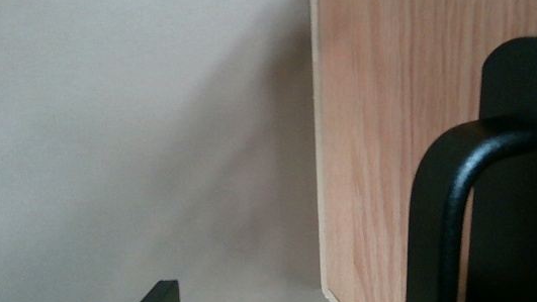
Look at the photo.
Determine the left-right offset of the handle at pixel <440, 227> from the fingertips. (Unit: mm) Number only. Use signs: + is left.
-42
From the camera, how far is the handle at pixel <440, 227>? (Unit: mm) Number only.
98
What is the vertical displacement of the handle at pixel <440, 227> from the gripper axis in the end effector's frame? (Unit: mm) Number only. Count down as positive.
-41
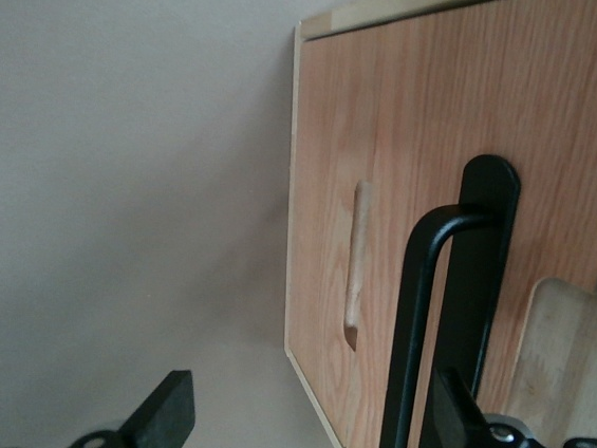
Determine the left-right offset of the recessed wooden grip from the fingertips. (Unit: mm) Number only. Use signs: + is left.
-23
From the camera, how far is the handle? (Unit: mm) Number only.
172
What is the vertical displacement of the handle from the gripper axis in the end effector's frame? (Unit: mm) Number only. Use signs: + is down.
-9
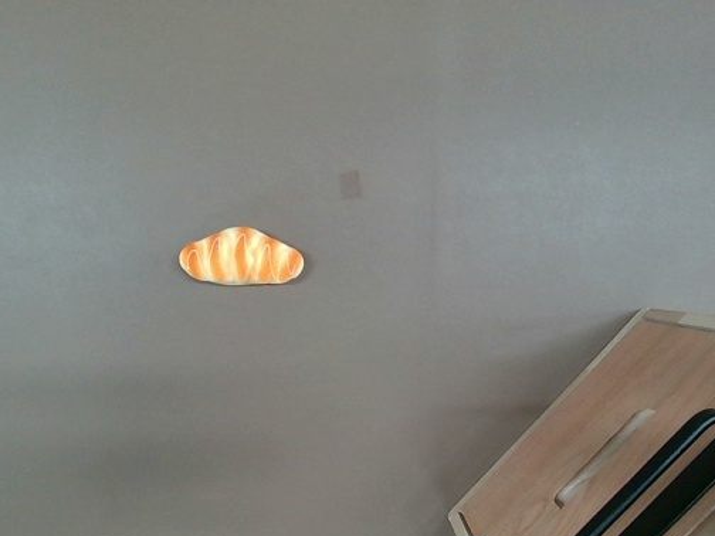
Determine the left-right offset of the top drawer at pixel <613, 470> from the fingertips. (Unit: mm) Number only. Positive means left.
-253
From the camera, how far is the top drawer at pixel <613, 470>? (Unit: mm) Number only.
467
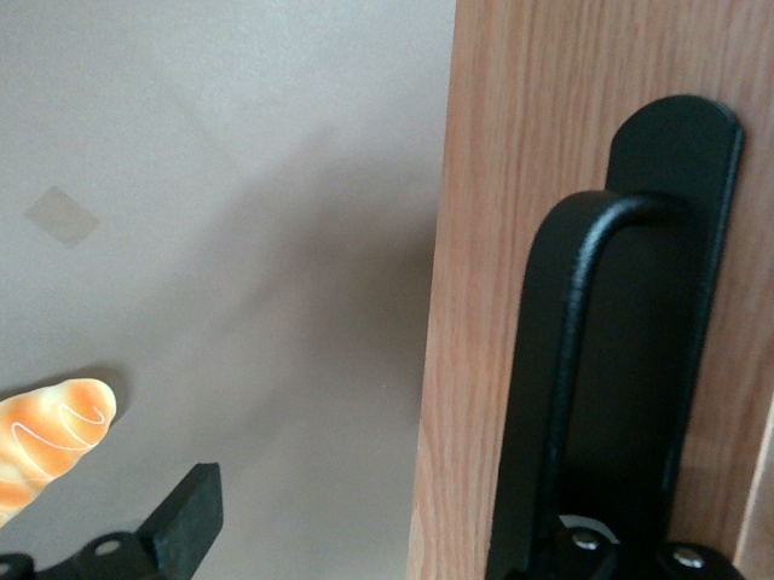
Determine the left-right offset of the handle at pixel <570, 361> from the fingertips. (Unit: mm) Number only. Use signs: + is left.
-49
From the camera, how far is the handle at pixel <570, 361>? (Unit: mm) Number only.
98
